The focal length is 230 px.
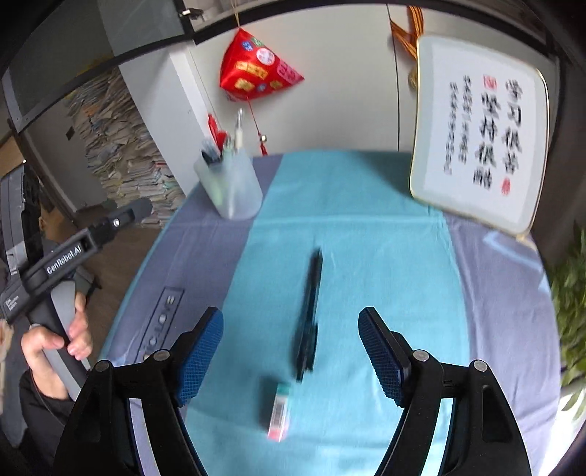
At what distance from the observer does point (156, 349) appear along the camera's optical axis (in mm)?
210

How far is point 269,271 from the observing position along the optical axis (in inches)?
9.76

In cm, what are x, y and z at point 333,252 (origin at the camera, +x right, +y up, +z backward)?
(4.6, -0.3, -24.4)

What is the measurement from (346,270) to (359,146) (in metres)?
0.468

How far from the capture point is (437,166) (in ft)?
0.736

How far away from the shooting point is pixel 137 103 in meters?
0.494

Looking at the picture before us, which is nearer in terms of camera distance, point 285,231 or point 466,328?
point 466,328

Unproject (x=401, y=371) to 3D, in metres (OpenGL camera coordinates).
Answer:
(0.038, -0.042, -0.063)

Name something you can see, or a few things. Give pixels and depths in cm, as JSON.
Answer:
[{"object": "black pen", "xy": [310, 311], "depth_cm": 20.3}, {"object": "small pink-and-green eraser", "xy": [279, 412], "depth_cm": 14.1}]

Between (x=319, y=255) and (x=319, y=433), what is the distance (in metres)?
0.175

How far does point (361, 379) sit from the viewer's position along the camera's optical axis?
0.158m

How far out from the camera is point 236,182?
0.271 meters

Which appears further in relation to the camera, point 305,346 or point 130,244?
point 130,244

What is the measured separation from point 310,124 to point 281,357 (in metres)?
0.567

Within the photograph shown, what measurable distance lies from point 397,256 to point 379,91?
0.444 m

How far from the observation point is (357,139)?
0.540 metres

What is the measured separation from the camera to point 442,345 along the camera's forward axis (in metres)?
0.154

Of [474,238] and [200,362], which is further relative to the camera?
[474,238]
